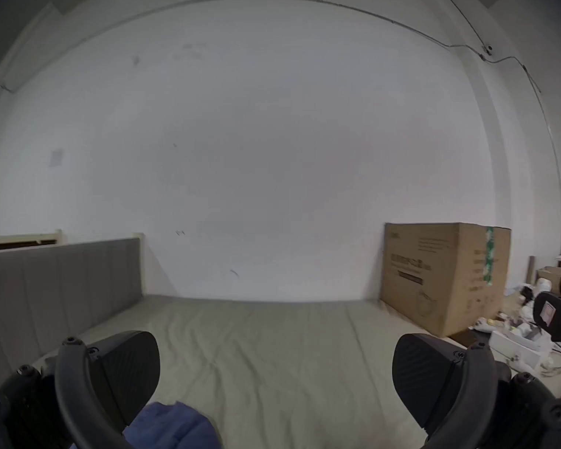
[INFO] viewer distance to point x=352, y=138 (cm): 123.0
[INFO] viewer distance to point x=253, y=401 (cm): 39.2
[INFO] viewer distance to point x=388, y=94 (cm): 125.2
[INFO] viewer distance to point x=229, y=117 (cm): 118.1
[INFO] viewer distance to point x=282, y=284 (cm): 119.4
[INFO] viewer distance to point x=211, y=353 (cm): 59.4
